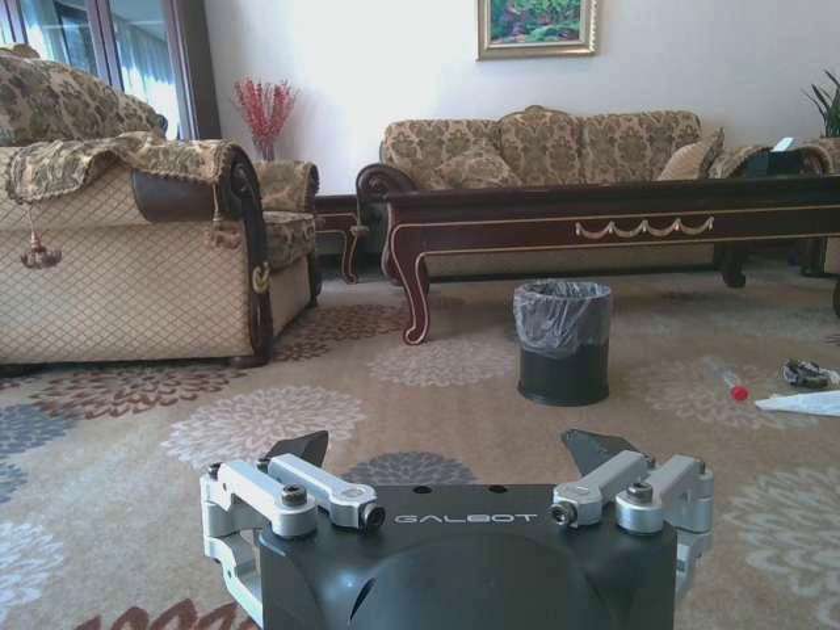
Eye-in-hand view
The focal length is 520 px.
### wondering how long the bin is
32.0 centimeters

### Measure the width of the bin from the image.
20.5 centimeters

